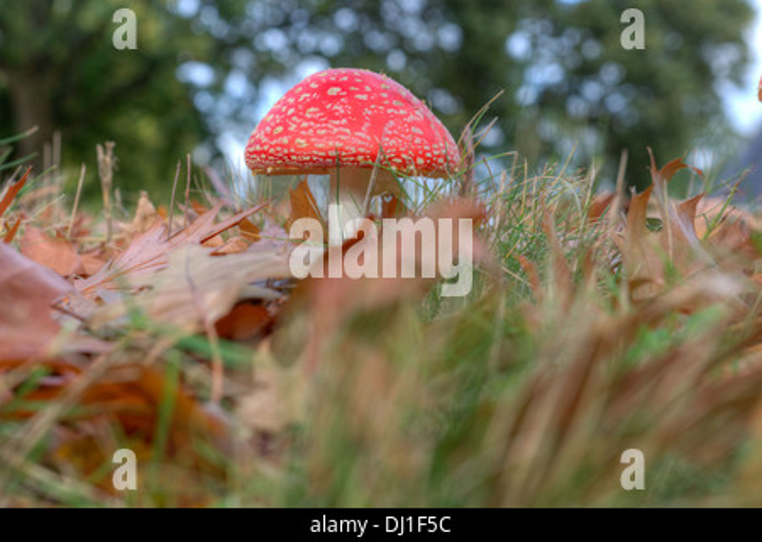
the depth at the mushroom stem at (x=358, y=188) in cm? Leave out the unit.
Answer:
57
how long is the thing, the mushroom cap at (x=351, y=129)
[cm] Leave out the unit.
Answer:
10
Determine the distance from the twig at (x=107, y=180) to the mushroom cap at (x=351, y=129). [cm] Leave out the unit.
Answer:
16
